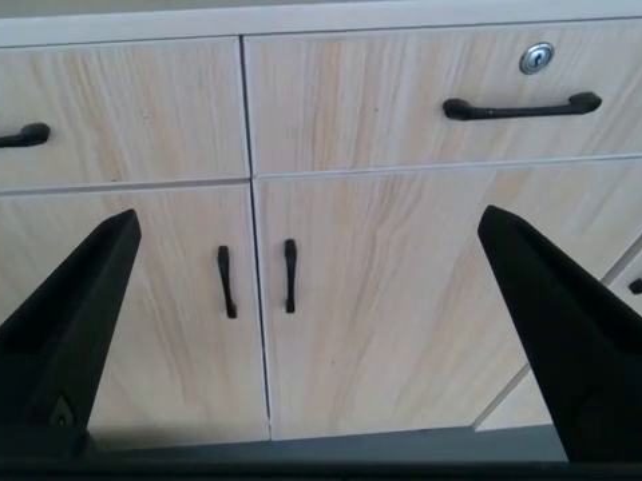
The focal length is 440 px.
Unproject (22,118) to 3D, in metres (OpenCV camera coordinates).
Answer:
(-0.235, -0.097, 0.323)

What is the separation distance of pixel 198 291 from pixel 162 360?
20.7 centimetres

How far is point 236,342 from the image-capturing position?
0.69 meters

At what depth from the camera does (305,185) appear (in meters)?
0.44

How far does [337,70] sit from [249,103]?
0.07 metres

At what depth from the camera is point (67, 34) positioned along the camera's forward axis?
11.27 inches

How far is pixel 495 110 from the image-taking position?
385mm

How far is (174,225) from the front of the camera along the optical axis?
452 mm

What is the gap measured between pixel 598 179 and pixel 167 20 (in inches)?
18.47

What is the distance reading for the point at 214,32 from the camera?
303 mm

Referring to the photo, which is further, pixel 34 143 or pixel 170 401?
pixel 170 401

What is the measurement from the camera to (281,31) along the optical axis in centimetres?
31.3

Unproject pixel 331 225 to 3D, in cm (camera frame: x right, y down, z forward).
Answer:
(1.0, -1.7, 49.7)

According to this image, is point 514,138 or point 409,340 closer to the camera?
point 514,138

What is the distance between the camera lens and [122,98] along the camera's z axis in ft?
1.06

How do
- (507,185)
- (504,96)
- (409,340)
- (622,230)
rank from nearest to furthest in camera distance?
1. (504,96)
2. (507,185)
3. (622,230)
4. (409,340)

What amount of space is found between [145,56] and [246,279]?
310 mm

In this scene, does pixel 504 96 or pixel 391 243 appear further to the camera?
pixel 391 243

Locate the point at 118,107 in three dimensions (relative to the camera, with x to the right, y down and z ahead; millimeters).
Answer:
(-159, -105, 330)

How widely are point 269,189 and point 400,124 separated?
0.447ft

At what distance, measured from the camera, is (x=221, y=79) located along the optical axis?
0.33m

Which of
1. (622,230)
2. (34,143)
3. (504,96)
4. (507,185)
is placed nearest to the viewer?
(34,143)

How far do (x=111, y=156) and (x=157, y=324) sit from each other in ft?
1.05
